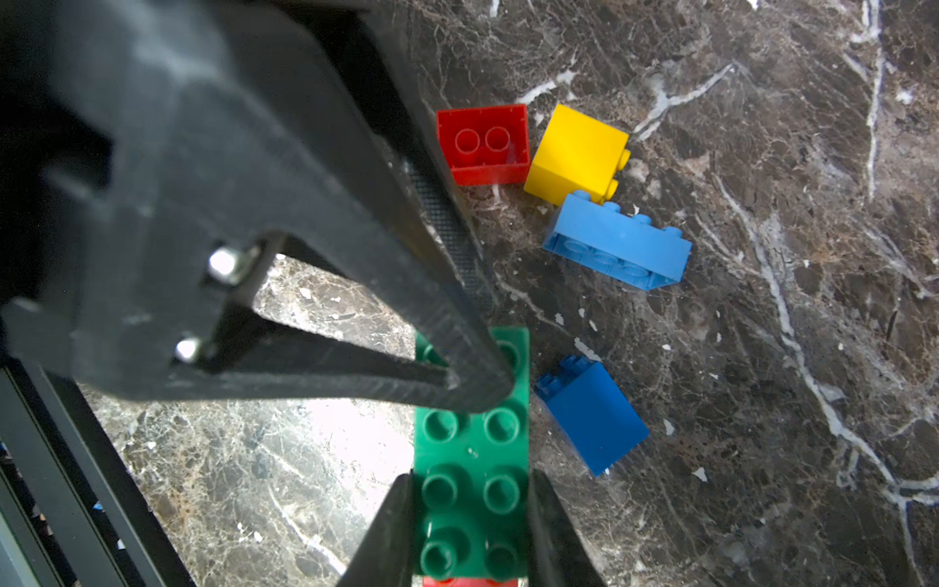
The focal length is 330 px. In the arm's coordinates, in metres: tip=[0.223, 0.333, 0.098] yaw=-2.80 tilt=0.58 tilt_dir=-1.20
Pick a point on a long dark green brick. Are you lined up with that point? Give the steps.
Long dark green brick: pixel (473, 458)
Where the gripper would land: (466, 489)
Gap right in the picture ≈ 0.002 m
Gap up in the picture ≈ 0.011 m
Picture right, in the arm's axes = (cos(yaw), sin(yaw)) = (cos(-2.80), sin(-2.80)) = (-0.942, -0.335)
Picture up, in the arm's axes = (-sin(yaw), cos(yaw)) = (0.335, -0.942)
Move = gap right × picture right + gap up × picture up = 0.002 × (-0.942, -0.335) + 0.011 × (0.335, -0.942) = (0.002, -0.011) m
New position = tip + move = (0.223, 0.333) + (0.002, -0.011) = (0.225, 0.322) m
Distance to move = √(0.002² + (-0.011)²) = 0.011 m
Lined up (within 0.02 m)? 0.011 < 0.02, so yes
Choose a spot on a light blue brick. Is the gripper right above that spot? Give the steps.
Light blue brick: pixel (617, 245)
Where the gripper would land: (466, 489)
Gap right in the picture ≈ 0.071 m
Gap up in the picture ≈ 0.084 m
Picture right, in the arm's axes = (cos(yaw), sin(yaw)) = (cos(-2.80), sin(-2.80)) = (-0.942, -0.335)
Picture up, in the arm's axes = (-sin(yaw), cos(yaw)) = (0.335, -0.942)
Move = gap right × picture right + gap up × picture up = 0.071 × (-0.942, -0.335) + 0.084 × (0.335, -0.942) = (-0.039, -0.103) m
New position = tip + move = (0.223, 0.333) + (-0.039, -0.103) = (0.184, 0.230) m
Distance to move = √((-0.039)² + (-0.103)²) = 0.110 m
Lined up (within 0.02 m)? 0.110 ≥ 0.02, so no
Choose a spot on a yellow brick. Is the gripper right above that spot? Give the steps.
Yellow brick: pixel (574, 152)
Where the gripper would land: (466, 489)
Gap right in the picture ≈ 0.052 m
Gap up in the picture ≈ 0.127 m
Picture right, in the arm's axes = (cos(yaw), sin(yaw)) = (cos(-2.80), sin(-2.80)) = (-0.942, -0.335)
Picture up, in the arm's axes = (-sin(yaw), cos(yaw)) = (0.335, -0.942)
Move = gap right × picture right + gap up × picture up = 0.052 × (-0.942, -0.335) + 0.127 × (0.335, -0.942) = (-0.006, -0.137) m
New position = tip + move = (0.223, 0.333) + (-0.006, -0.137) = (0.217, 0.196) m
Distance to move = √((-0.006)² + (-0.137)²) = 0.137 m
Lined up (within 0.02 m)? 0.137 ≥ 0.02, so no
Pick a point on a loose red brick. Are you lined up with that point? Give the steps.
Loose red brick: pixel (486, 145)
Where the gripper would land: (466, 489)
Gap right in the picture ≈ 0.008 m
Gap up in the picture ≈ 0.137 m
Picture right, in the arm's axes = (cos(yaw), sin(yaw)) = (cos(-2.80), sin(-2.80)) = (-0.942, -0.335)
Picture up, in the arm's axes = (-sin(yaw), cos(yaw)) = (0.335, -0.942)
Move = gap right × picture right + gap up × picture up = 0.008 × (-0.942, -0.335) + 0.137 × (0.335, -0.942) = (0.038, -0.132) m
New position = tip + move = (0.223, 0.333) + (0.038, -0.132) = (0.261, 0.201) m
Distance to move = √(0.038² + (-0.132)²) = 0.137 m
Lined up (within 0.02 m)? 0.137 ≥ 0.02, so no
